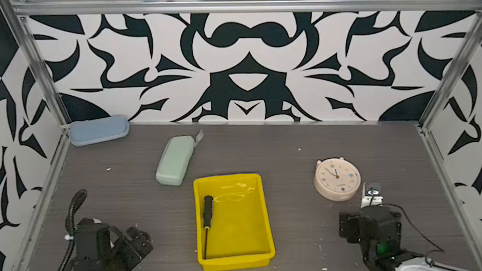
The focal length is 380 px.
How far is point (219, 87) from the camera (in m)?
1.173
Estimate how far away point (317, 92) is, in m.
1.198
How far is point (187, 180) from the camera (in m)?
1.091
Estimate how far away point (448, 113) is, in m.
1.173
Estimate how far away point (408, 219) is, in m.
0.803
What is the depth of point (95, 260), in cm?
66.5
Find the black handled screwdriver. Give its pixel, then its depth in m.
(208, 199), 1.026 m
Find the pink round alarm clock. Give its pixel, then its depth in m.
(336, 178), 1.070 m
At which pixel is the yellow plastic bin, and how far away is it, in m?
(232, 222), 1.016 m
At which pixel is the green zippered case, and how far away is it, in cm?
(173, 165), 108.5 cm
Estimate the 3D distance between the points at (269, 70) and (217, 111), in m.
0.227
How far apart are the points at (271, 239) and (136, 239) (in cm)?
30.9
